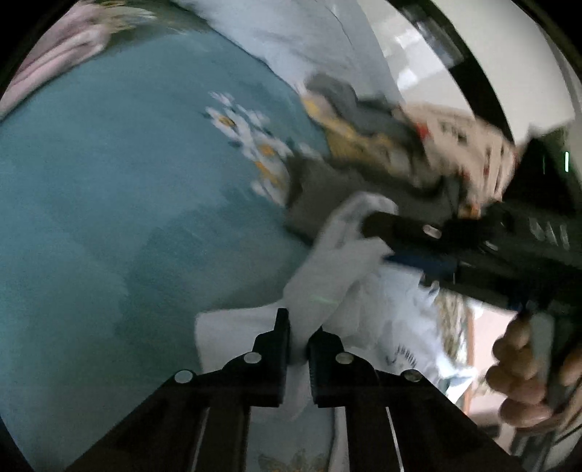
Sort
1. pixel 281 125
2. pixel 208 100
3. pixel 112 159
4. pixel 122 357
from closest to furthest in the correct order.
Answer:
pixel 122 357, pixel 112 159, pixel 208 100, pixel 281 125

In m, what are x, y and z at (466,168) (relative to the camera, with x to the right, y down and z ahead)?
(0.230, -0.113, 0.218)

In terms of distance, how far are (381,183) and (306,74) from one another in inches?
10.92

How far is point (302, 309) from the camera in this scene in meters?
0.12

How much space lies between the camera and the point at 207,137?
201 millimetres

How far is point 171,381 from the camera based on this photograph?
0.205 ft

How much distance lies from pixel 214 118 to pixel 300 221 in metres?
0.16

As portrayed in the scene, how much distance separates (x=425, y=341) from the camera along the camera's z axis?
1.074 feet

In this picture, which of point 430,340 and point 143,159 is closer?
point 143,159

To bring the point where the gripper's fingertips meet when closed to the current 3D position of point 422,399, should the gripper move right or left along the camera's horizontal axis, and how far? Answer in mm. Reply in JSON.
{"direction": "right", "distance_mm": 44}

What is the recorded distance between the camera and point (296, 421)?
0.525 ft

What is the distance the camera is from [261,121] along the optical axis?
0.866 feet

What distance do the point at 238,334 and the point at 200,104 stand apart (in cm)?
25.1

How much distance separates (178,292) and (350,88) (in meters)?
0.43

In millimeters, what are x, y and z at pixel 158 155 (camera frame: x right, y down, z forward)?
(-122, -87, 160)

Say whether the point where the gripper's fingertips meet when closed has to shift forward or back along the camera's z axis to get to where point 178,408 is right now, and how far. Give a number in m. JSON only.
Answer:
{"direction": "back", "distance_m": 0.079}

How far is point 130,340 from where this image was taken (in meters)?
0.11

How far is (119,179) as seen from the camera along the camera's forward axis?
0.432ft

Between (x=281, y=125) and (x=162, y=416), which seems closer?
(x=162, y=416)

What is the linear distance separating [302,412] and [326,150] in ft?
1.19

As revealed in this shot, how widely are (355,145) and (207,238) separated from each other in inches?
11.08

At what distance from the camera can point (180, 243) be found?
0.16 metres

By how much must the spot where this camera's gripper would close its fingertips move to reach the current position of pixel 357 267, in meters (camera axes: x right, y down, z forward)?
(0.038, -0.026, -0.002)

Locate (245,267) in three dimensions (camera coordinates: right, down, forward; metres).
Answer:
(-0.042, 0.012, 0.188)

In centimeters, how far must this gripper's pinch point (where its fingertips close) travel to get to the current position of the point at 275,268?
8.1

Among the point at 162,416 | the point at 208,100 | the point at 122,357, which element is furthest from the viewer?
the point at 208,100

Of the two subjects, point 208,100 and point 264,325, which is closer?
point 264,325
